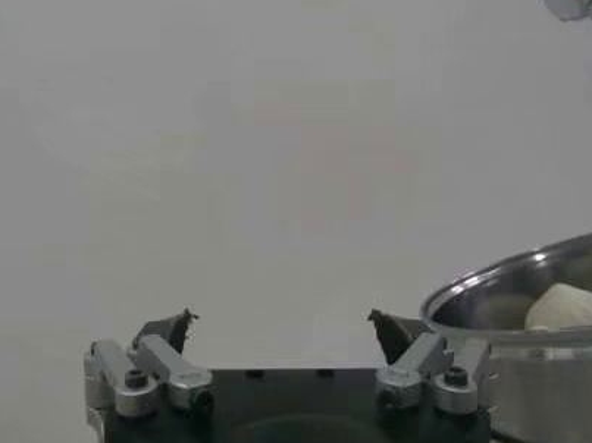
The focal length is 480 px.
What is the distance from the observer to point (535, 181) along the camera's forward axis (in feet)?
2.276

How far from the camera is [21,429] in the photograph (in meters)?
0.647

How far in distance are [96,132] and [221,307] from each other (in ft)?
0.971

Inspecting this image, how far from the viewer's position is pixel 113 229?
649mm

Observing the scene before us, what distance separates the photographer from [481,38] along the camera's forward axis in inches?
26.94

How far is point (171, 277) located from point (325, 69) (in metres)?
0.357

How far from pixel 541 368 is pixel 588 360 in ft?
0.078

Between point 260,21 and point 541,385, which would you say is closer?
point 541,385

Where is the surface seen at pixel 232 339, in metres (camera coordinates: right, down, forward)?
(-0.088, 0.162, 0.665)

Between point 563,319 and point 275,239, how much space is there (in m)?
0.357

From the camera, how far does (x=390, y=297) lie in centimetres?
68.0

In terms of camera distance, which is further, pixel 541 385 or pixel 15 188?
pixel 15 188

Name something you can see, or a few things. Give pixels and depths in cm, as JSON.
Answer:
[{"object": "baozi", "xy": [570, 308], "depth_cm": 41.9}]

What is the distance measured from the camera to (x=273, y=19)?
659mm

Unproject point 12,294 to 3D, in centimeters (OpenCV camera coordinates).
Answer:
(-39.4, 10.1, 64.1)

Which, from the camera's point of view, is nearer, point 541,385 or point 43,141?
point 541,385

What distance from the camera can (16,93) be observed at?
634mm

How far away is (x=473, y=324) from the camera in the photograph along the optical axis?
435mm
